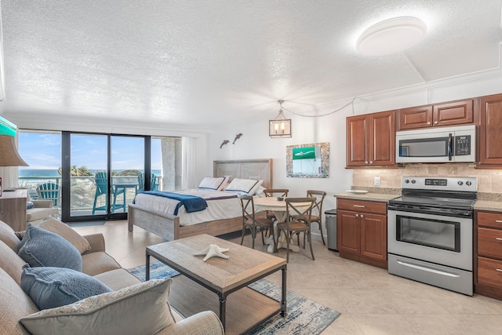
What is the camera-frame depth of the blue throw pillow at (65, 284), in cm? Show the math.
Opposite edges: (20, 283), (111, 291)
True size across the view: about 37.9 cm
Apparent size = sqrt((111 - 20)^2 + (291 - 283)^2) = 91 px
Focal length: about 250 px
Distance = focal length * true size / apparent size = 250 * 37.9 / 91 = 104.1 cm
